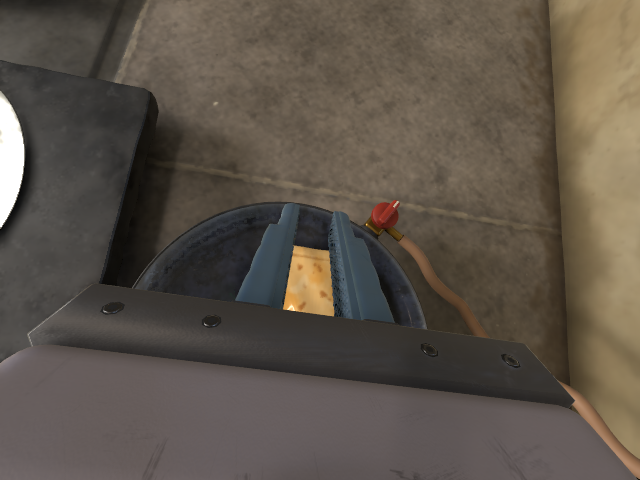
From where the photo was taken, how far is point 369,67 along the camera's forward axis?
0.452m

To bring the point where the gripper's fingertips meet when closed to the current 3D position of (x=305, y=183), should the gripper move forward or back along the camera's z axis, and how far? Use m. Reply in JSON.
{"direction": "forward", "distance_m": 0.189}

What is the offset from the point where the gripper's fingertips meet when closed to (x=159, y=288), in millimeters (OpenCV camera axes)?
(-136, 56, 31)

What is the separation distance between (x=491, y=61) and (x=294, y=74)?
1.158 ft

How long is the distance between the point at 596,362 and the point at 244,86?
2.033 ft

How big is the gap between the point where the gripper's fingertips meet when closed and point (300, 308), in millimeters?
81

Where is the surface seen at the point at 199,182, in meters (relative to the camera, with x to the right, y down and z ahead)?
(-0.168, -0.080, 0.380)

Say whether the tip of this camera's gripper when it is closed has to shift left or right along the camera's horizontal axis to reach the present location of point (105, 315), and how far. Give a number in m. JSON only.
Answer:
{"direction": "left", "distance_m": 0.047}

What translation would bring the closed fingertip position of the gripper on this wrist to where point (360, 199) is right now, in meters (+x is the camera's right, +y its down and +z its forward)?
(0.064, -0.046, 0.193)

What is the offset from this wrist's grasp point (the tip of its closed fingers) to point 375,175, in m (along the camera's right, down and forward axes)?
(0.088, -0.084, 0.204)

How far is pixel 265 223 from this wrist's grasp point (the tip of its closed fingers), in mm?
72

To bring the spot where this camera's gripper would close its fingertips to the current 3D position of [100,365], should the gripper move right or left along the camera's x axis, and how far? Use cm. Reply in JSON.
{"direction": "left", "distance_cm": 3.9}

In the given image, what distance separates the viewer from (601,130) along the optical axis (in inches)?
15.48

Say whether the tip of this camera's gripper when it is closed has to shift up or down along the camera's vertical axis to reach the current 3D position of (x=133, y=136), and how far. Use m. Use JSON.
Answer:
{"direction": "up", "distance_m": 0.110}

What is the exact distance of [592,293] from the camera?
1.215ft

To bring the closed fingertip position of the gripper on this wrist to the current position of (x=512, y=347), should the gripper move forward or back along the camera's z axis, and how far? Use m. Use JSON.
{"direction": "back", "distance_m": 0.126}

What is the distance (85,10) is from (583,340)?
86.8cm

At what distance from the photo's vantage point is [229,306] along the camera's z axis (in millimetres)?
76

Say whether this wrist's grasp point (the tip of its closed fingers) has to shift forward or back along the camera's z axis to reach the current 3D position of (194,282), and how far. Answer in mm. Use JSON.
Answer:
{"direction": "forward", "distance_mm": 36}

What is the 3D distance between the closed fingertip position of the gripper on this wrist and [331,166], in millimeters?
222
